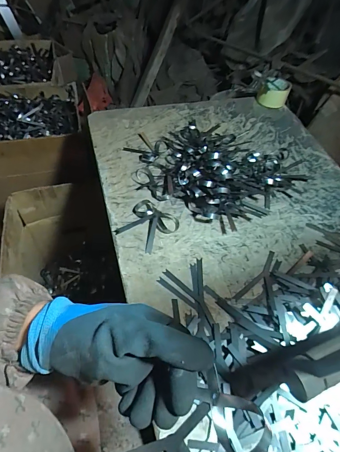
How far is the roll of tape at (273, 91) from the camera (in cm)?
81.5
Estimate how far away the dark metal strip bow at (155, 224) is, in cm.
53.8
